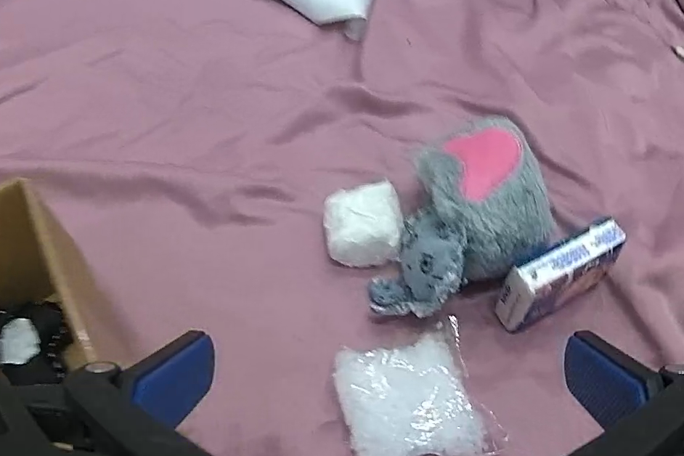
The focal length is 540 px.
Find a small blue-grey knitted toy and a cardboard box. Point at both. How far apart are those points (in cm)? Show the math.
Small blue-grey knitted toy: at (483, 221), depth ≈ 26.8 cm
Cardboard box: at (572, 267), depth ≈ 27.1 cm
Difference across the image ≈ 5.4 cm
Depth difference = 27.1 − 26.8 = 0.3 cm
Straight-line distance = √(difference across the image² + depth difference²) = √(5.4² + 0.3²) = 5.4 cm
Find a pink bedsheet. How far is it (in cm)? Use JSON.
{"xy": [181, 116], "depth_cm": 36.0}
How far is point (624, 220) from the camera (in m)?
0.349
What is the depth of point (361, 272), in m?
0.310
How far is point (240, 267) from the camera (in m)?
0.299
